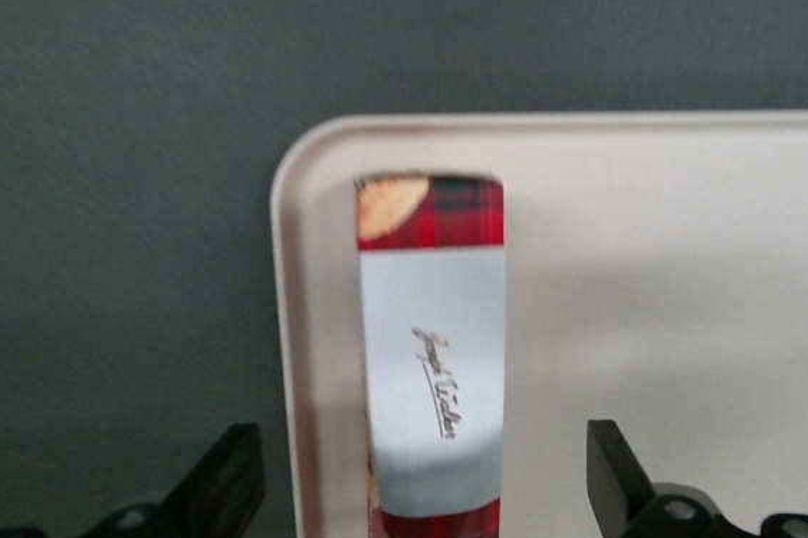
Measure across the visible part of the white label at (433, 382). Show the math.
Physical span: about 3.9 cm
Edge pixels: (368, 385), (503, 380)
Span in the image = sqrt((503 - 368)^2 + (385 - 380)^2) = 135 px
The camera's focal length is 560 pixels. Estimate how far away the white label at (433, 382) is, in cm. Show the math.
Depth = focal length * physical span / span in the image = 560 * 3.9 / 135 = 16.2 cm
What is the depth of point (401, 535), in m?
0.166
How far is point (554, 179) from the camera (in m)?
0.218
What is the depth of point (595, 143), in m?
0.218
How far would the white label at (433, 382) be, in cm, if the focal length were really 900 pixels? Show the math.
Depth = focal length * physical span / span in the image = 900 * 3.9 / 135 = 26.0 cm
